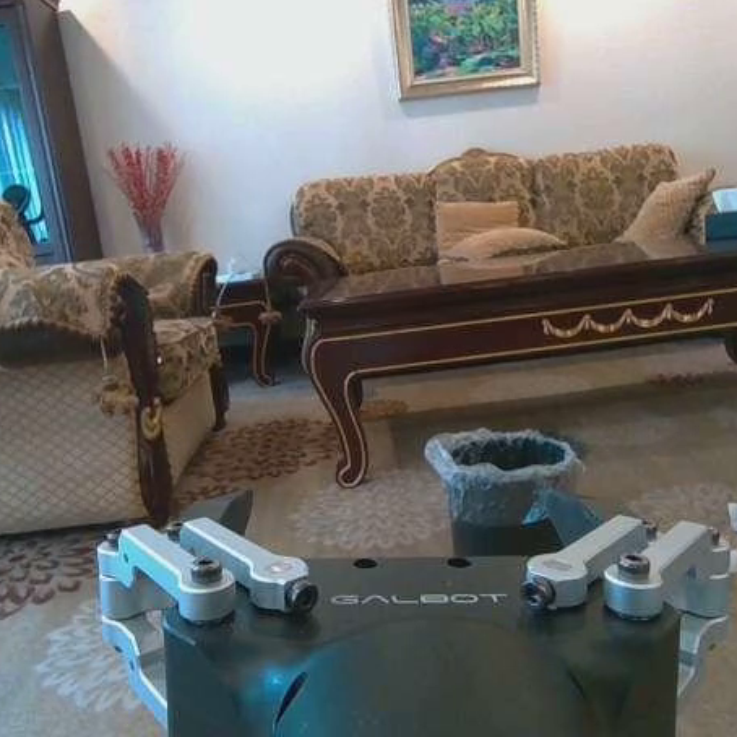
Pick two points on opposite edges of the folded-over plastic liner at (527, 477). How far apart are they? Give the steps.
Physical span ≈ 21.4 cm
Edges: (442, 477), (575, 477)
Apparent span = 575 − 442 = 133 px
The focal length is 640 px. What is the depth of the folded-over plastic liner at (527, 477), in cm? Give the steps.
Depth = focal length × physical span / apparent span = 640 × 21.4 / 133 = 103.0 cm
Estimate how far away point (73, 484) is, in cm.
152.1
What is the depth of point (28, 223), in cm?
330.6
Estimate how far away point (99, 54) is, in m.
3.51
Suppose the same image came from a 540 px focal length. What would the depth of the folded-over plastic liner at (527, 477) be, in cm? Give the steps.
Depth = focal length × physical span / apparent span = 540 × 21.4 / 133 = 86.9 cm
